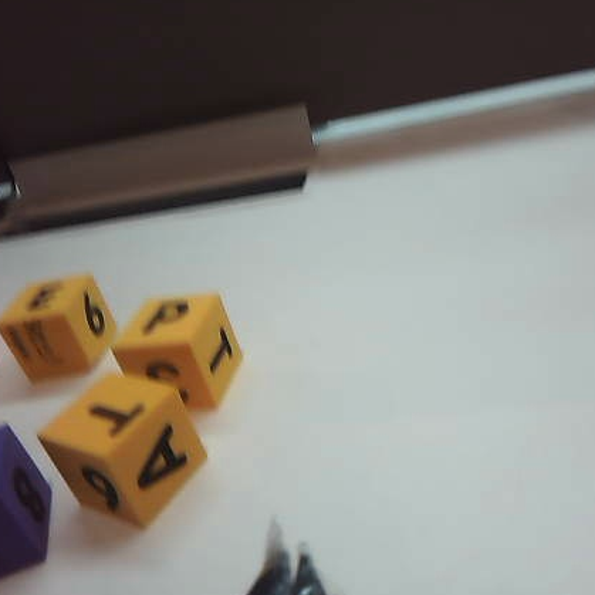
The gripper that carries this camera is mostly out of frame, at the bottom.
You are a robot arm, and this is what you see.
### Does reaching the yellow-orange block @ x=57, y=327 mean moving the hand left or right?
left

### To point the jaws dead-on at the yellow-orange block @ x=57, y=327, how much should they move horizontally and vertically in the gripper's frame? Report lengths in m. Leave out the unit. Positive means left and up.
[0.194, -0.149]

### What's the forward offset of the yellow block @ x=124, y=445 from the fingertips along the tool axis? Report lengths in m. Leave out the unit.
0.164

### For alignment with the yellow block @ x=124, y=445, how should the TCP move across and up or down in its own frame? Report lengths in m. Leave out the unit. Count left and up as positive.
[0.102, -0.128]

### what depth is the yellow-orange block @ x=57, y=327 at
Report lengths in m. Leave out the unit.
0.433

